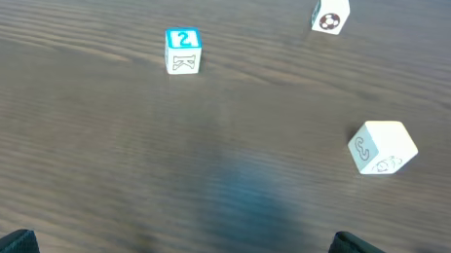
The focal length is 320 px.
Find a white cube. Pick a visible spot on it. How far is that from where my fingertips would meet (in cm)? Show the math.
Where the fingertips would meet: at (177, 248), depth ≈ 9.5 cm
White cube: at (383, 147), depth ≈ 22.6 cm
Ahead = object depth - fingertip depth = 22.6 - 9.5 = 13.1 cm
Right of the fingertips ≈ 14.7 cm
Down from the fingertips ≈ -2.6 cm
Distance = √(ahead² + right² + down²) = √(13.1² + 14.7² + (-2.6)²) = 19.9 cm
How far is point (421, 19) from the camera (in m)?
0.388
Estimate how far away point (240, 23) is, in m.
0.360
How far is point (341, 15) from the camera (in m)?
0.338
